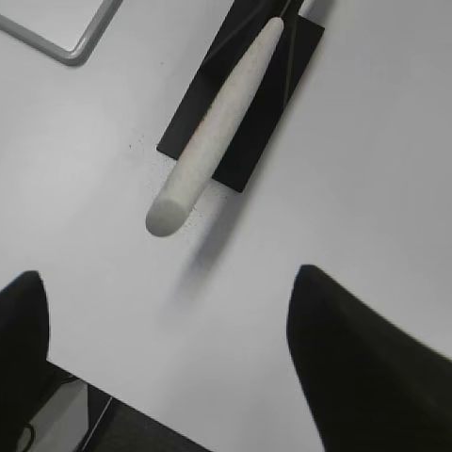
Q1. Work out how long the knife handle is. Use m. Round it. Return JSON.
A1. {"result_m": 0.13}

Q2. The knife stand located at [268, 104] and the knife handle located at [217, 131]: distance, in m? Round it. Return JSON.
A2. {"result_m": 0.16}

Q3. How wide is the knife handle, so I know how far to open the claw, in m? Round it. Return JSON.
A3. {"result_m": 0.02}

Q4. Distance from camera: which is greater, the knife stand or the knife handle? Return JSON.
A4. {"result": "knife stand"}

